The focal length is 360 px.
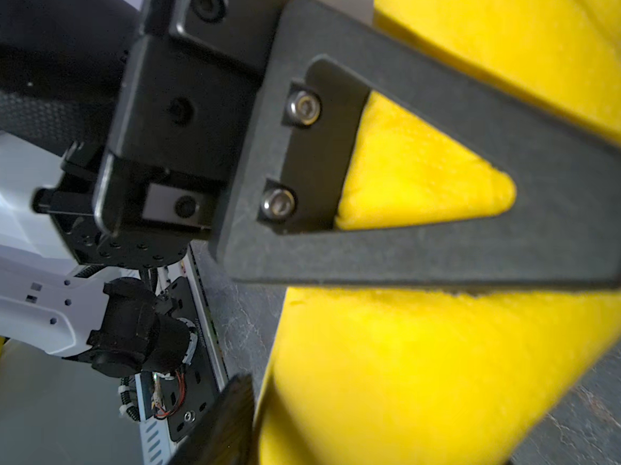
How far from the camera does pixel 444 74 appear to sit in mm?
56

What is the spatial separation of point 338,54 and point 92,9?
0.362 feet

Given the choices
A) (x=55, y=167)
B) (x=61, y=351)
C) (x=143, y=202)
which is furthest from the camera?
(x=61, y=351)

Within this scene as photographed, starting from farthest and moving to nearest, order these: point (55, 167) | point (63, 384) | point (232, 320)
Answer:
point (63, 384) > point (232, 320) > point (55, 167)

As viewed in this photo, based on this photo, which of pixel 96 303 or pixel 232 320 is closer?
pixel 96 303

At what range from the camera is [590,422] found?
0.28 metres

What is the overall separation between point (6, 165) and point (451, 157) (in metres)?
0.22

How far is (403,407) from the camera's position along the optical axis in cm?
6.8

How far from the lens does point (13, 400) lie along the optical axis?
65.3 cm

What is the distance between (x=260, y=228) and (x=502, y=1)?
6.1 cm

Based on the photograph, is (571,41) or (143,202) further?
(143,202)

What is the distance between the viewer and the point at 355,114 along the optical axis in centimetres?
7.9

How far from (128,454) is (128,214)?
19.98 inches

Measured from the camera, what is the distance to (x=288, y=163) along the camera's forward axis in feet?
0.26

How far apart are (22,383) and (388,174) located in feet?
2.62

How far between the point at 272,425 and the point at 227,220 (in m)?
0.04

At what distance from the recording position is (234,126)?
3.59 inches

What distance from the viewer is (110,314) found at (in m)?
0.39

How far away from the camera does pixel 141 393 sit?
1.627 feet

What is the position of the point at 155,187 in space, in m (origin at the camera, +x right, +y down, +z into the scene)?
(-0.038, -0.011, 0.091)

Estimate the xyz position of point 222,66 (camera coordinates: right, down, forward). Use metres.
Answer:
(-0.021, -0.037, 0.084)

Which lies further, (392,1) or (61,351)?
(61,351)

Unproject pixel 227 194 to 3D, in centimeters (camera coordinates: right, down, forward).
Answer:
(-2.1, -1.0, 9.4)
